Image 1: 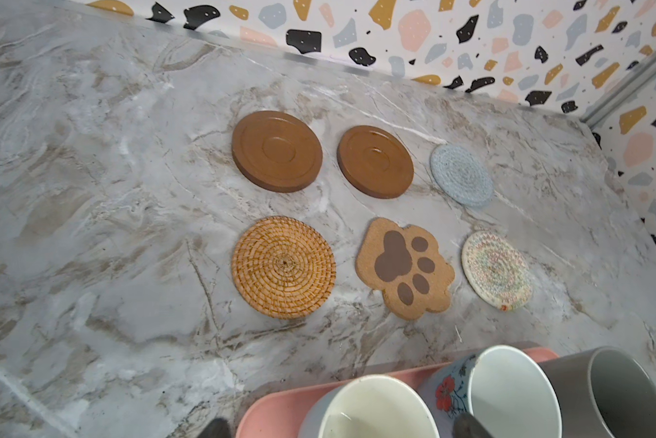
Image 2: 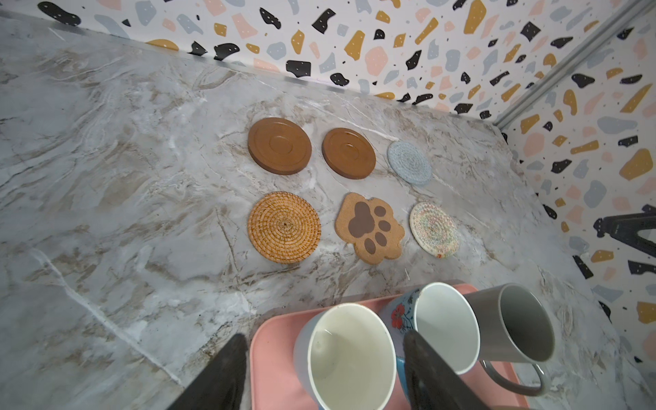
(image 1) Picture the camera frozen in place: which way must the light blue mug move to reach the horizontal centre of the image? left
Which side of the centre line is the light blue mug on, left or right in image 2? right
